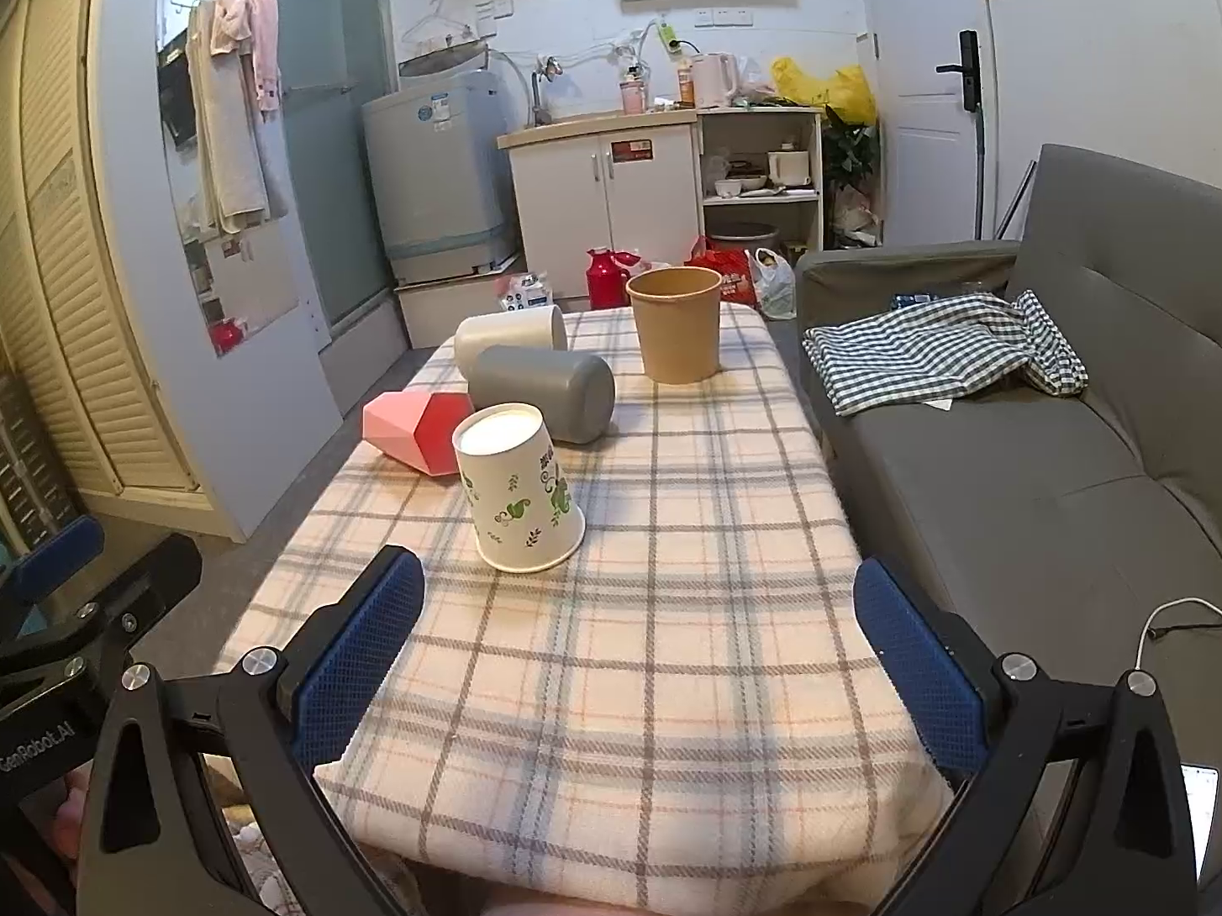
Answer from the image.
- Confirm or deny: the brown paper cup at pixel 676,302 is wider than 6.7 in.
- no
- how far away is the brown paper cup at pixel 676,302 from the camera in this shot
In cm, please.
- 43.0 cm
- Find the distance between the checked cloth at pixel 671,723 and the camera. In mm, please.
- 201 mm
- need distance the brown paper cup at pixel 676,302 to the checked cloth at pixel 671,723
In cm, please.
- 32.4 cm
